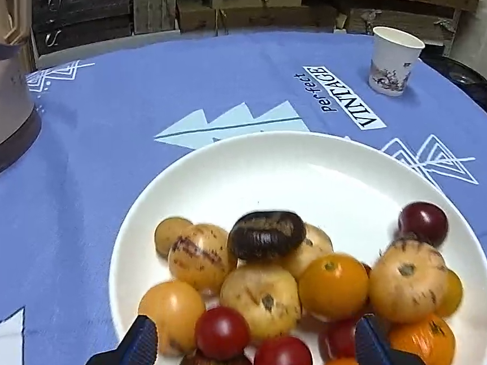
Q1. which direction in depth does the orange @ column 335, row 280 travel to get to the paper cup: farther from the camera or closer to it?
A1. farther

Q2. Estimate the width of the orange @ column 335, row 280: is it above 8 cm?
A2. no

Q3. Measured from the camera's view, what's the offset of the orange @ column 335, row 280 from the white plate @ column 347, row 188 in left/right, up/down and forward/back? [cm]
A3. left: 3.8 cm, then down: 6.0 cm, then back: 11.9 cm

